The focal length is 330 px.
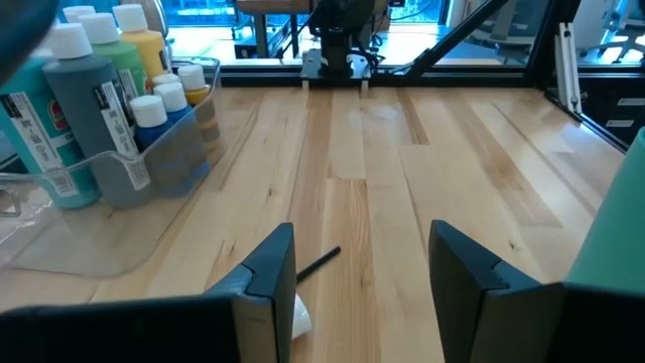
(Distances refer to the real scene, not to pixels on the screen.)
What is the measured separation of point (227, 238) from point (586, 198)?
1.173ft

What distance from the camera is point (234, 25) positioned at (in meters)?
3.429

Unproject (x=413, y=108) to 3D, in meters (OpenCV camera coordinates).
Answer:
(0.142, -0.121, 0.518)

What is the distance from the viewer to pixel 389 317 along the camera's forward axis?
22.8 centimetres

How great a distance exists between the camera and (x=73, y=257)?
0.914ft

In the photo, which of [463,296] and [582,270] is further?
[582,270]

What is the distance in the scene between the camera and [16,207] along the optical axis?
33.5cm

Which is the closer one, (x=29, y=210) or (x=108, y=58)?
(x=108, y=58)

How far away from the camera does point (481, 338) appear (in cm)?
6.4

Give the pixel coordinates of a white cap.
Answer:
(300, 318)

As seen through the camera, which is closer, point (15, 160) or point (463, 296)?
point (463, 296)

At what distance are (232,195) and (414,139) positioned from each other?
24.5cm

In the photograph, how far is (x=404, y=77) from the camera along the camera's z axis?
589 mm

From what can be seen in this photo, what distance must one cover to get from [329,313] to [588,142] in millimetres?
415

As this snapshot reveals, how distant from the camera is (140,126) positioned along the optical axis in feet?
0.973

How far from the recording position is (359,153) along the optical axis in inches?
16.06

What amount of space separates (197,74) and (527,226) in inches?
14.78

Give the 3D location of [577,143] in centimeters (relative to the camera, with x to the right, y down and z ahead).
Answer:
(32.9, -5.3, 41.9)
